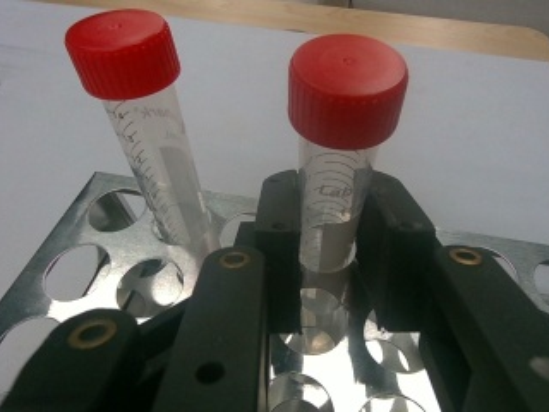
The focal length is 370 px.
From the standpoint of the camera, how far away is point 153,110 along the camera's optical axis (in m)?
0.086

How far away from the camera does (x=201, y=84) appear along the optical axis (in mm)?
295

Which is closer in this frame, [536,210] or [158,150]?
[158,150]

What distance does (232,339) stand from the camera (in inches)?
2.14

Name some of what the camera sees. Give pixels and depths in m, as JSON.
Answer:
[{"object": "red-capped tube", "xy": [342, 145], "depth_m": 0.059}, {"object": "metal rack", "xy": [67, 249], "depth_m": 0.119}]

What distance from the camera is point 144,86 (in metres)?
0.080

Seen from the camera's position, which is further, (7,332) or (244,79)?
(244,79)

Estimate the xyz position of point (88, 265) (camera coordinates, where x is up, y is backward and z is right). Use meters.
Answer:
(-0.031, -0.201, -0.096)

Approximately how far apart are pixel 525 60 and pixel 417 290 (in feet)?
1.018

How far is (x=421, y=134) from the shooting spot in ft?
0.808

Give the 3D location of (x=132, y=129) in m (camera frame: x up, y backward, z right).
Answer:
(0.018, -0.089, -0.033)

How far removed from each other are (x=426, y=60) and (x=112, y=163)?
0.830 feet

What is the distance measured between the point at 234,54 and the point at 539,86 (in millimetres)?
245

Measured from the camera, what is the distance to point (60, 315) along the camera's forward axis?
106 millimetres

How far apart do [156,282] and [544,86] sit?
1.018ft

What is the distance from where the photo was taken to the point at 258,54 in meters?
0.318

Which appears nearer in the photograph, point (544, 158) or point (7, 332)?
point (7, 332)

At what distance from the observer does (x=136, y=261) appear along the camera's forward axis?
0.115 m
